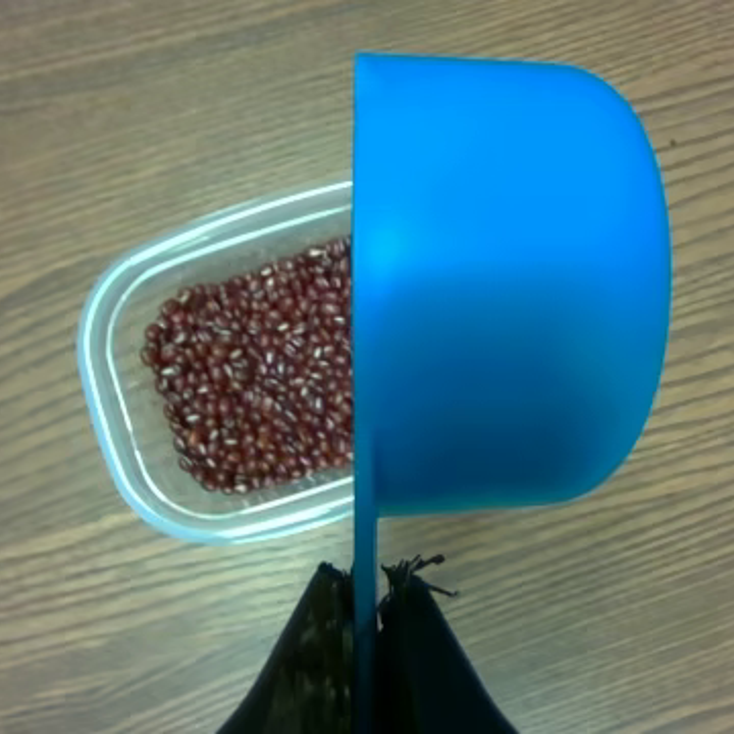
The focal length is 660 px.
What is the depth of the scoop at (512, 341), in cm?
8.7
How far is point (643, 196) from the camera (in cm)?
8.6
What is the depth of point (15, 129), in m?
0.318
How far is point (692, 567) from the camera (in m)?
0.307
